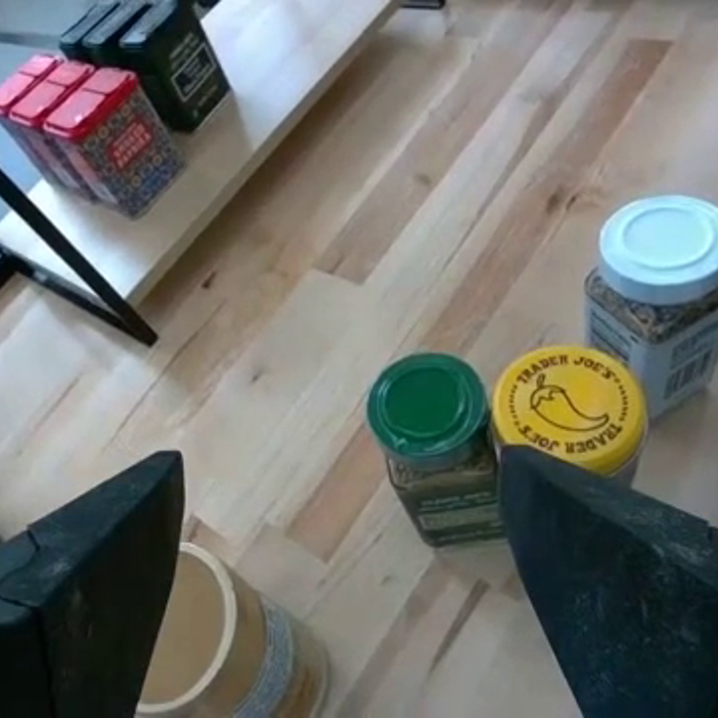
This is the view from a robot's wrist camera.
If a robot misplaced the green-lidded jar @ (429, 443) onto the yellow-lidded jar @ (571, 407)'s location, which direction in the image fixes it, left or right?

left

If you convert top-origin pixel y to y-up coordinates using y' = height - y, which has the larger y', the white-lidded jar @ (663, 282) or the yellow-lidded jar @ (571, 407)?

the white-lidded jar

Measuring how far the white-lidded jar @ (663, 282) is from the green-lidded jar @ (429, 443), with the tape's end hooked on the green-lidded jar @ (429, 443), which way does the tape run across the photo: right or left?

right

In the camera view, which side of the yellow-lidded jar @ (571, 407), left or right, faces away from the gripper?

right

